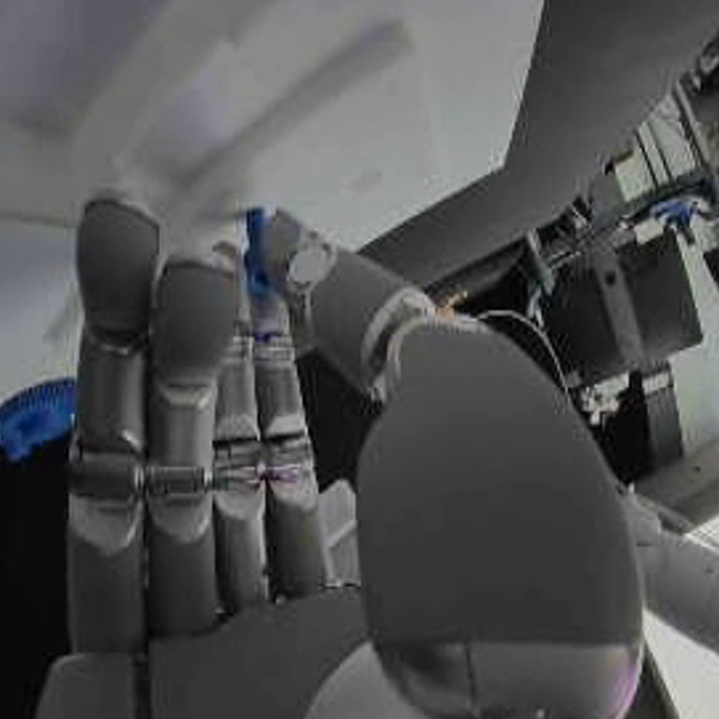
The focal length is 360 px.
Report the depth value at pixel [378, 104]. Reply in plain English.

11.3 centimetres, roughly.

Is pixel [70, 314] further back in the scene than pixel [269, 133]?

Yes

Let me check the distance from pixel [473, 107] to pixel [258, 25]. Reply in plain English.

It comes to 10.7 centimetres.

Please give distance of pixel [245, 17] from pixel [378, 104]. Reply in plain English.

It comes to 6.0 centimetres.

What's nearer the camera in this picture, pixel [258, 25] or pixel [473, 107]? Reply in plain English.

Pretty sure it's pixel [258, 25].

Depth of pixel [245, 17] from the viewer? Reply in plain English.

I'd estimate 6.3 centimetres.

